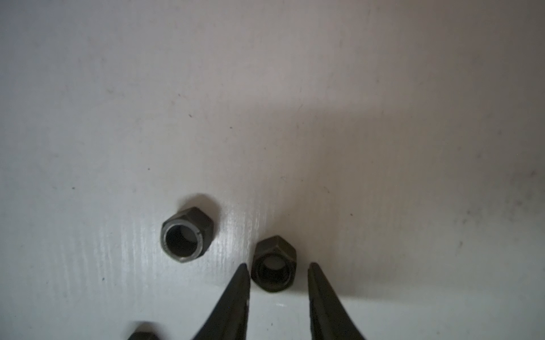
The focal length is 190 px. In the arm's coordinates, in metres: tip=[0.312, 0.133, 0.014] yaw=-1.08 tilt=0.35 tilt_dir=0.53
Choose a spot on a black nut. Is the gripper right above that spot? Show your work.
Black nut: pixel (275, 255)
Spot straight below the gripper: (278, 275)
Offset right in the picture: about -0.001 m
Offset up in the picture: about 0.012 m
Picture right, in the arm's axes = (cos(yaw), sin(yaw)) = (cos(-1.08), sin(-1.08)) = (0.471, -0.882)
Picture up, in the arm's axes = (-sin(yaw), cos(yaw)) = (0.882, 0.471)
Move = offset right * picture right + offset up * picture up = -0.001 * (0.471, -0.882) + 0.012 * (0.882, 0.471) = (0.010, 0.007) m
Target = tip + move = (0.312, 0.133) + (0.010, 0.007) = (0.322, 0.140) m
Distance to move = sqrt(0.010^2 + 0.007^2) = 0.012 m
Lined up (within 0.02 m)? 0.012 < 0.02, so yes
